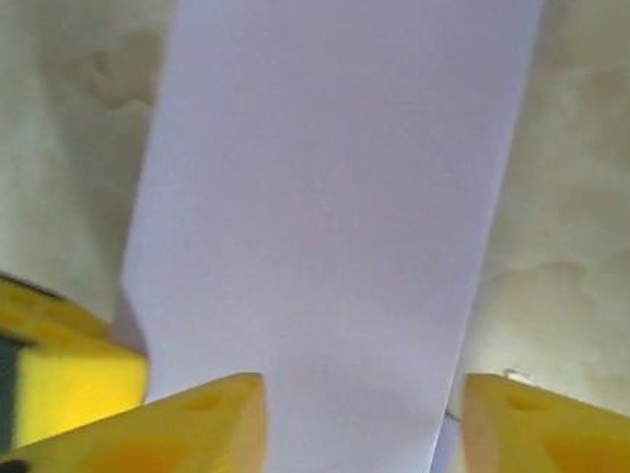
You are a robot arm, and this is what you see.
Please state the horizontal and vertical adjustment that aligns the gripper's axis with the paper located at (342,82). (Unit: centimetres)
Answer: Centering the claw on the paper located at (342,82) means moving it 0.5cm left and 3.3cm up.
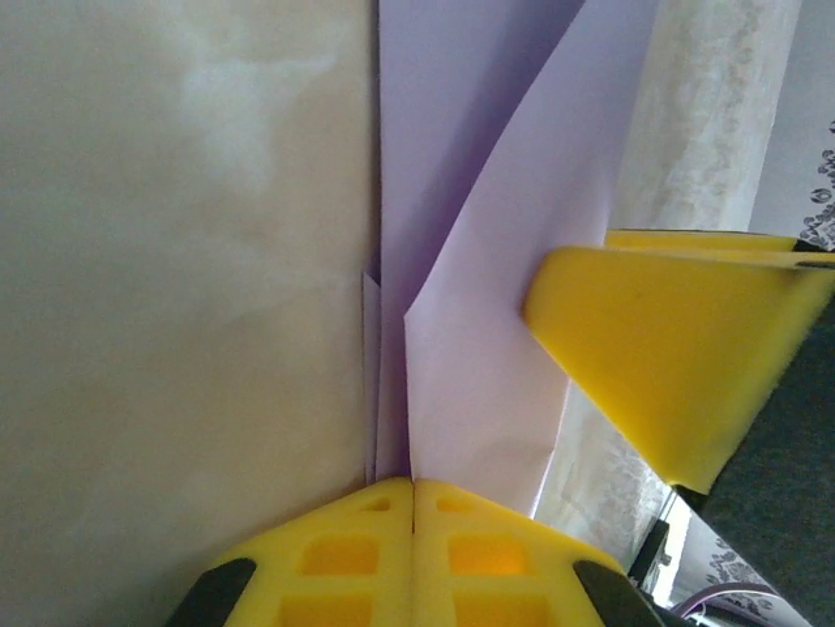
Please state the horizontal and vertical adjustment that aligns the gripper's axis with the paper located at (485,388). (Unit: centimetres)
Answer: Centering the claw on the paper located at (485,388) means moving it 1.4cm right and 1.5cm up.
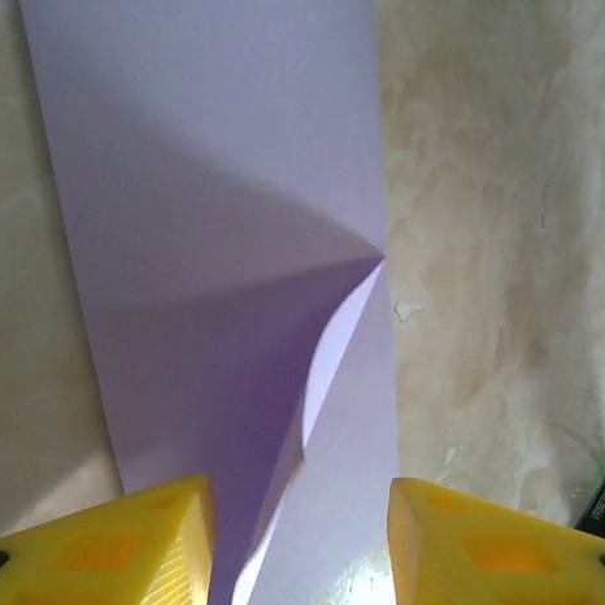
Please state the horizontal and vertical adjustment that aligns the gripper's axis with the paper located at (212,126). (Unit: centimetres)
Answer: Centering the claw on the paper located at (212,126) means moving it 2.0cm left and 6.0cm up.
